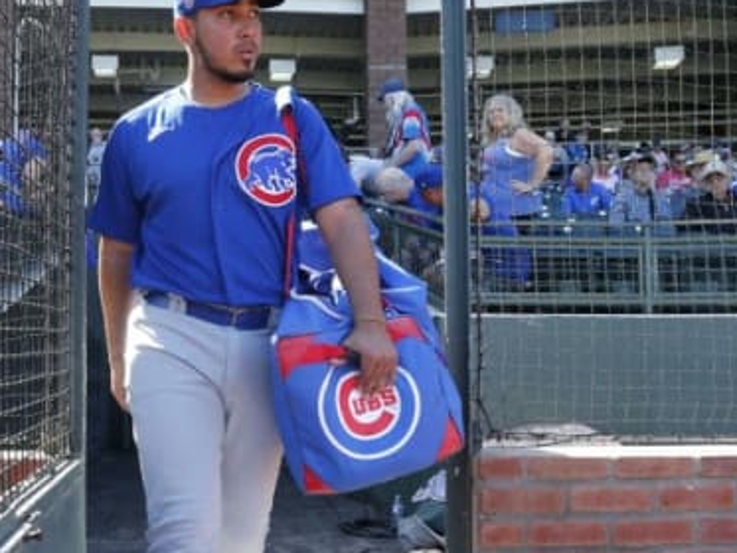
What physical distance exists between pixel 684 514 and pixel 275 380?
151cm

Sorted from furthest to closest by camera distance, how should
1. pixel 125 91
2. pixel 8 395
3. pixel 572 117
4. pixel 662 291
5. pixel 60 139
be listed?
pixel 125 91 > pixel 662 291 > pixel 572 117 > pixel 60 139 > pixel 8 395

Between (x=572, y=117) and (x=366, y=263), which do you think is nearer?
(x=366, y=263)

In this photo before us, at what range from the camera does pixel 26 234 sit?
2988 mm

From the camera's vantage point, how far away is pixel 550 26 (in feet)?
15.0

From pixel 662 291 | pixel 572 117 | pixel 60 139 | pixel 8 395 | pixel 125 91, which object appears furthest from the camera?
pixel 125 91

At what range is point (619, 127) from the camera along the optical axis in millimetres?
5355

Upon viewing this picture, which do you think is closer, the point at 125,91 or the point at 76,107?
the point at 76,107

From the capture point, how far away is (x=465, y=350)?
369 centimetres

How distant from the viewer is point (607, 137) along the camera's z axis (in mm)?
5629

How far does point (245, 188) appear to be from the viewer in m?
3.05

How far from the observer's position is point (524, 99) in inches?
191

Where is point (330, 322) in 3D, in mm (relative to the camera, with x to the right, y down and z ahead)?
(-93, 116, 2948)

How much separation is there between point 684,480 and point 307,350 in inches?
57.8

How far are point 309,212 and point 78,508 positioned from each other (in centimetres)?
115

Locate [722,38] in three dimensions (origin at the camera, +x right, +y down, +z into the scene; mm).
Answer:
(1817, -1224, 5838)

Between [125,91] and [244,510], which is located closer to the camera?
[244,510]

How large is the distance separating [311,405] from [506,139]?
2.56 m

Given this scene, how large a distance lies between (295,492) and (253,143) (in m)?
4.91

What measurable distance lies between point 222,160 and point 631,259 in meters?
4.90

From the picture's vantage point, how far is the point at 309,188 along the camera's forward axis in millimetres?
3103

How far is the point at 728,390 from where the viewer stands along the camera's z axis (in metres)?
7.81

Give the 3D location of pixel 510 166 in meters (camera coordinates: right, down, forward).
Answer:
(0.66, -0.51, 5.36)
